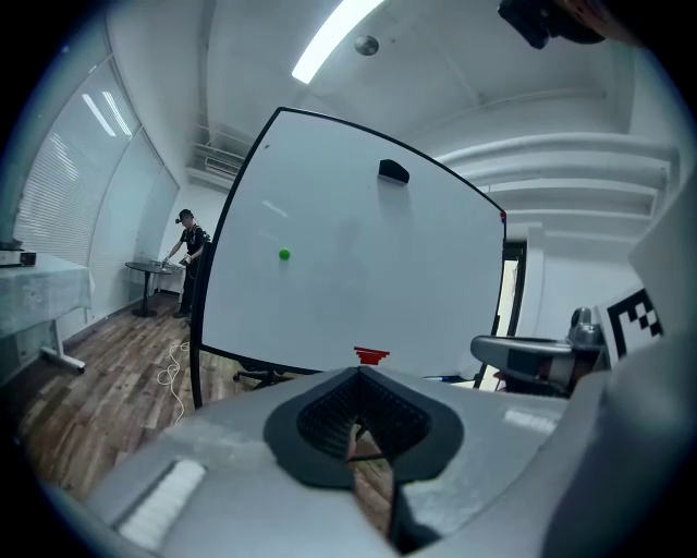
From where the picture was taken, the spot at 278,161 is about 0.44 meters away.
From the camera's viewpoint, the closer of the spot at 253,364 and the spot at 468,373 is the spot at 253,364.
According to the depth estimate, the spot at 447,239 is 0.58 meters from the camera.
